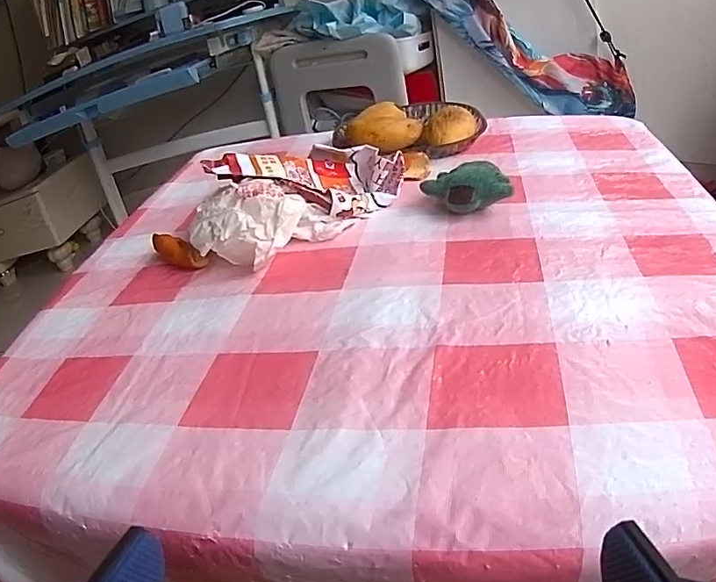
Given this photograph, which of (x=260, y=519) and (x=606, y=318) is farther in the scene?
(x=606, y=318)

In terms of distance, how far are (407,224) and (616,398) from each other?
202mm

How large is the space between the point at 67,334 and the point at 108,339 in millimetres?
43

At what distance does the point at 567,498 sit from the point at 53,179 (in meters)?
1.674

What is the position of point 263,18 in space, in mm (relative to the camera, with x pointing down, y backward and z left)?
(-643, -1137, 221)

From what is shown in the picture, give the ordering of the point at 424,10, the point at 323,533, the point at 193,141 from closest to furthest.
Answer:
the point at 323,533 < the point at 424,10 < the point at 193,141

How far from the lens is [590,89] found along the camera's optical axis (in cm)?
115.3

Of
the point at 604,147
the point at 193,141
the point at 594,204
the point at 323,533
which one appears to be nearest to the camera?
the point at 323,533

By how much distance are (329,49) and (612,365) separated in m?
1.186

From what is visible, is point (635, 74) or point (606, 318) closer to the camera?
point (606, 318)

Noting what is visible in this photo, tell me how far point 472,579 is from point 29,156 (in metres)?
1.737

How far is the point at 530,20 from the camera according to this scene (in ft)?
3.733

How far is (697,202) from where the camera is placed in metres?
0.333

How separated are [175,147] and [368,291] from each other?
134.7 cm

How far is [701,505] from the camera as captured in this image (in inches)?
5.69

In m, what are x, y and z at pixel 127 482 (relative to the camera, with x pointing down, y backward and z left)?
(0.077, -0.203, 0.099)

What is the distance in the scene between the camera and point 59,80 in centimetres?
110.0

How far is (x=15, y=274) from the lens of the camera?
164.0cm

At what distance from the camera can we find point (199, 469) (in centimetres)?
20.4

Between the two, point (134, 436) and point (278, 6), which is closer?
point (134, 436)

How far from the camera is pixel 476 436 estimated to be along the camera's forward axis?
194 mm

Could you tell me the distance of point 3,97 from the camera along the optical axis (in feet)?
5.316

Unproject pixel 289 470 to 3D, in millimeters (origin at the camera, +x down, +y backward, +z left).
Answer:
(67, -197, 27)
